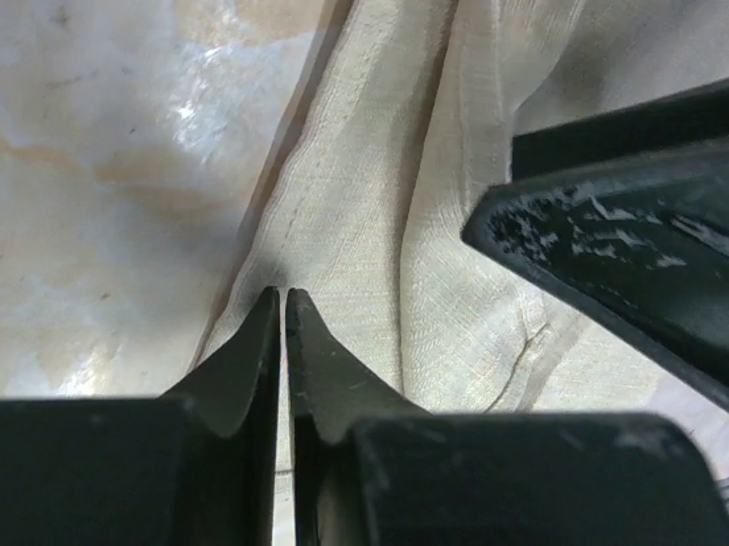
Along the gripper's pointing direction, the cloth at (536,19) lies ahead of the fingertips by 2.1 inches.
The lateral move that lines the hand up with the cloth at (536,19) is 2.5 inches right.
